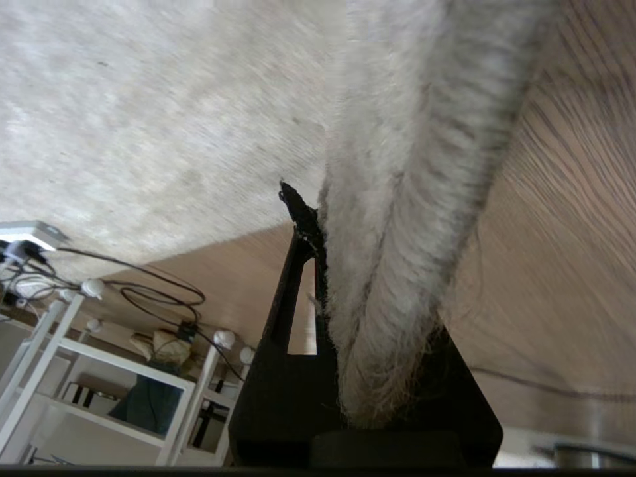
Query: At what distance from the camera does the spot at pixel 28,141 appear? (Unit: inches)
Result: Approximately 21.1in.
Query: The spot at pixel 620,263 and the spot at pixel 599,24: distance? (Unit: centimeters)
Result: It comes to 28.7cm.
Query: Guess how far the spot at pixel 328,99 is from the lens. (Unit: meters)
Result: I'd estimate 0.340m.
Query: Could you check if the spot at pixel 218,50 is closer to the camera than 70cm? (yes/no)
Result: yes
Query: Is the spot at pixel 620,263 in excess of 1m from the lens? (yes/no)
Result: no
